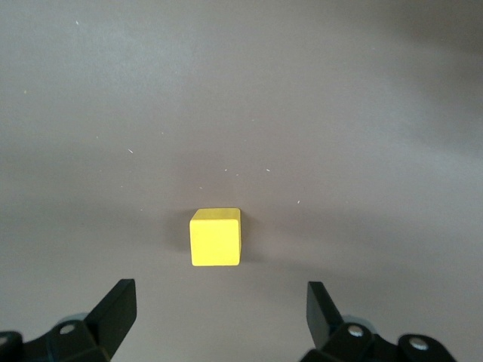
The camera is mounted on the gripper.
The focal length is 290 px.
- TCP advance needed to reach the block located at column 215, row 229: 12.3 centimetres
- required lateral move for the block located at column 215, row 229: Left
